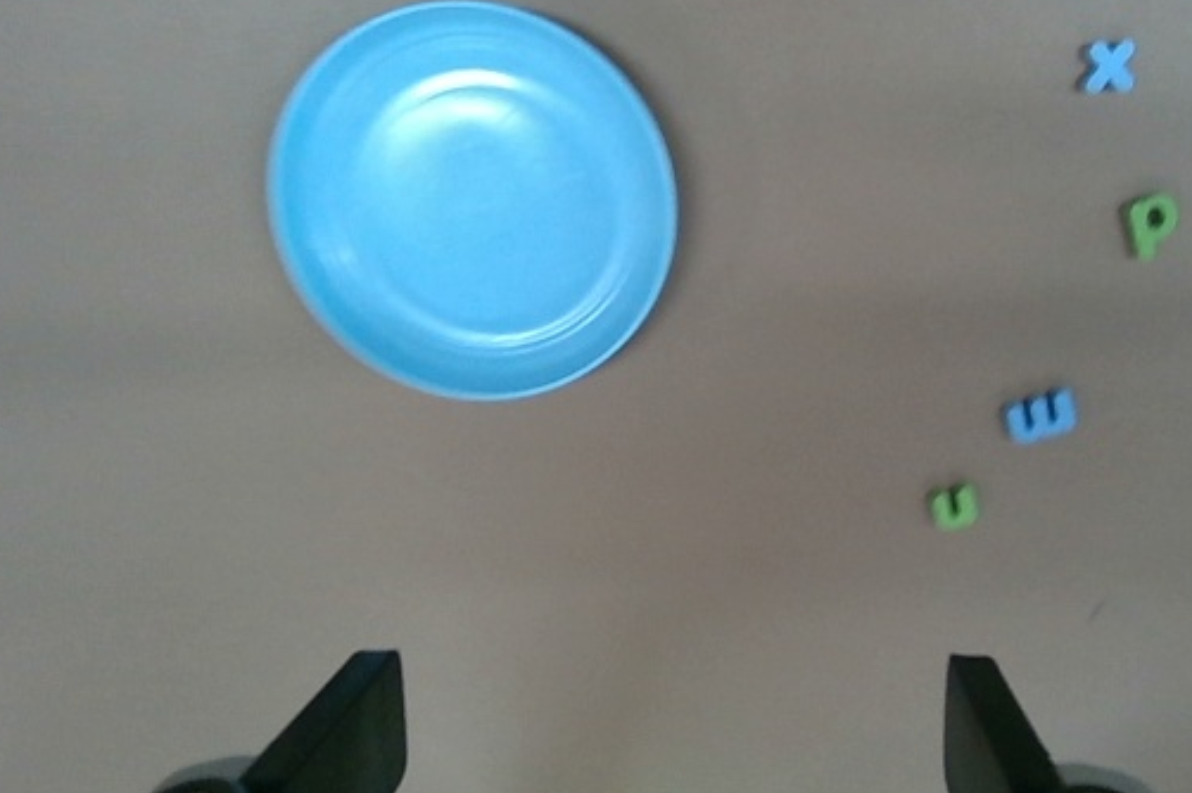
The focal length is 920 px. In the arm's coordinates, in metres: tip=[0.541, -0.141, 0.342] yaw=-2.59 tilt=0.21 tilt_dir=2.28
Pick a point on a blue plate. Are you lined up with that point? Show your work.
Blue plate: pixel (473, 188)
Spot straight below the gripper: (689, 283)
Offset right in the image ≈ -0.110 m
Offset up in the image ≈ 0.055 m
Image right, in the arm's axes = (cos(yaw), sin(yaw)) = (cos(-2.59), sin(-2.59)) = (-0.852, -0.524)
Image up, in the arm's axes = (-sin(yaw), cos(yaw)) = (0.524, -0.852)
Move = offset right × image right + offset up × image up = -0.110 × (-0.852, -0.524) + 0.055 × (0.524, -0.852) = (0.123, 0.011) m
Goal = tip + move = (0.541, -0.141) + (0.123, 0.011) = (0.664, -0.130) m
Length of the move = √(0.123² + 0.011²) = 0.123 m
Lined up (within 0.02 m)? 0.123 ≥ 0.02, so no
